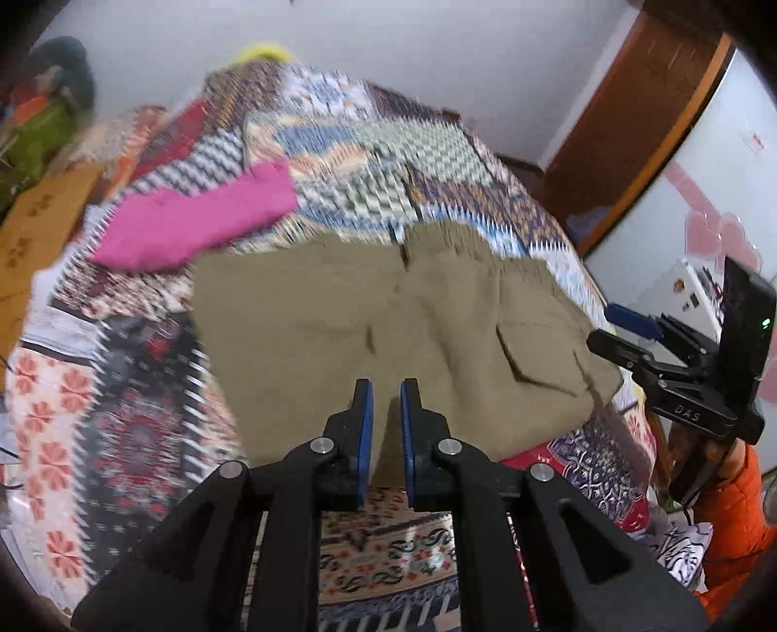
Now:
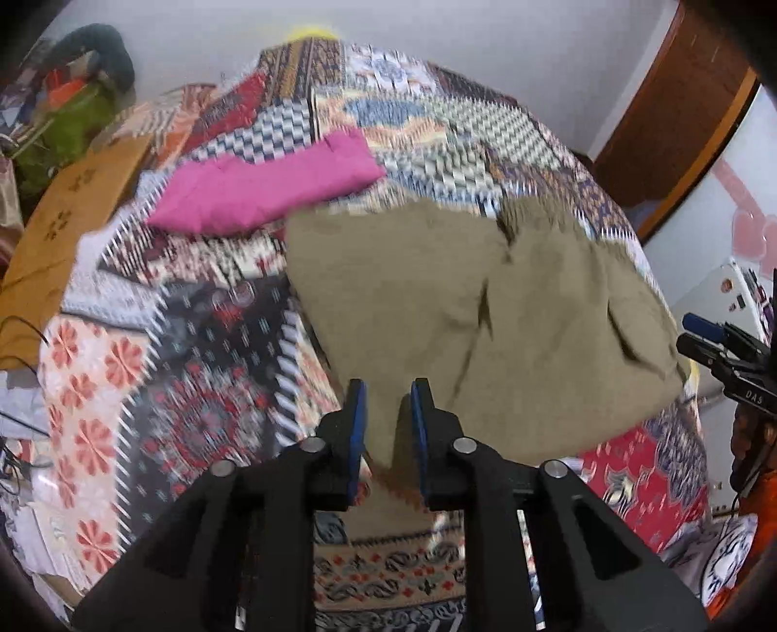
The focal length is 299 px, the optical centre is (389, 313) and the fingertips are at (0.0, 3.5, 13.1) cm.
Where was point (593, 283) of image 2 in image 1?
[483, 308]
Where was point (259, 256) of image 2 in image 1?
[182, 292]
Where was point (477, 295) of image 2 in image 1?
[364, 326]
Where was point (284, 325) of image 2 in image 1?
[194, 360]
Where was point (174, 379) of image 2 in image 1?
[114, 406]
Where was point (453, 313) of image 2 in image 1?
[342, 345]
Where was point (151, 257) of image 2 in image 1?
[94, 293]
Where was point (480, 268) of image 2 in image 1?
[371, 299]
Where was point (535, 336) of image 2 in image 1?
[419, 364]
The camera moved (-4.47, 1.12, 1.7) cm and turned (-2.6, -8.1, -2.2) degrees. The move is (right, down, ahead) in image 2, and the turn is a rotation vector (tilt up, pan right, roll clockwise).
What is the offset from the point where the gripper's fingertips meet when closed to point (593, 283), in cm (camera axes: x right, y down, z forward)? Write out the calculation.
Same point in image 1: (483, 308)
Lens distortion: too large to triangulate
Estimated depth ≈ 15.7 cm
Right of the camera ≈ 12.9 cm
Down from the camera ≈ -1.9 cm
Offset = (right, down, depth) − fingertips = (12.9, -1.9, 15.7) − (0.0, 3.5, 13.1) = (12.9, -5.4, 2.6) cm
If I closed now, would that point be between the fingertips? no
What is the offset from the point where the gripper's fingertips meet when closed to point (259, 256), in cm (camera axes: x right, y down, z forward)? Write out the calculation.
Same point in image 1: (182, 292)
Lens distortion: too large to triangulate
Estimated depth ≈ 22.3 cm
Right of the camera ≈ -10.6 cm
Down from the camera ≈ -4.5 cm
Offset = (right, down, depth) − fingertips = (-10.6, -4.5, 22.3) − (0.0, 3.5, 13.1) = (-10.6, -8.0, 9.2) cm
If I closed now, would that point be between the fingertips? no
